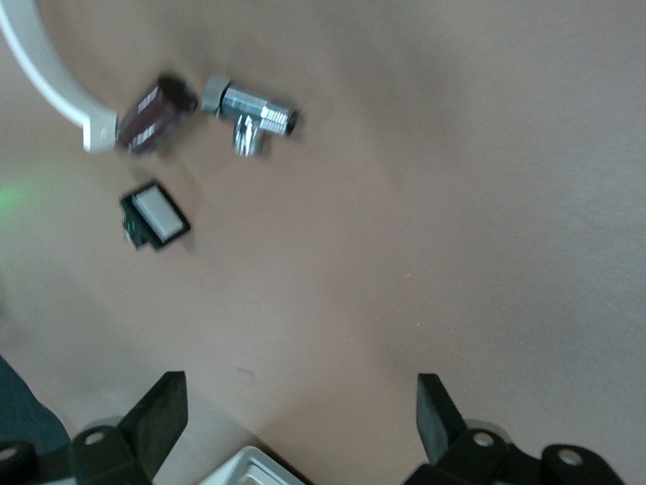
Input: Someone facing the camera is told to glance toward the flat white cap at (154, 214). With 12 o'clock straight ahead, should they glance nearer 9 o'clock or 3 o'clock?
Output: 3 o'clock
Input: Pulling a string tight with the chrome fitting at (251, 108) as the anchor and the flat white cap at (154, 214) as the far end, which way does it stretch in the image, left or right?
Output: left
